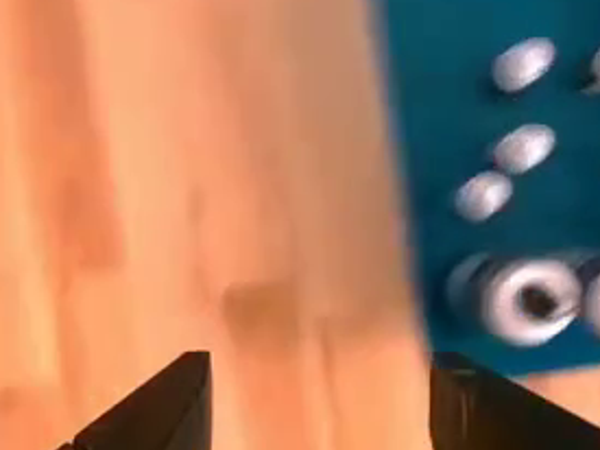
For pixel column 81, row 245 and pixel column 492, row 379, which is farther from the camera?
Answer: pixel column 81, row 245
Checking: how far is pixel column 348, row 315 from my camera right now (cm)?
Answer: approximately 35.3 cm
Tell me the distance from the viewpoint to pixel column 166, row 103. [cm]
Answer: approximately 35.8 cm
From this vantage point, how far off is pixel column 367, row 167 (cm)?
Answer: approximately 36.0 cm
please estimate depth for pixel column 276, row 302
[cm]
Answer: approximately 35.2 cm
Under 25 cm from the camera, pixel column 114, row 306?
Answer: nope
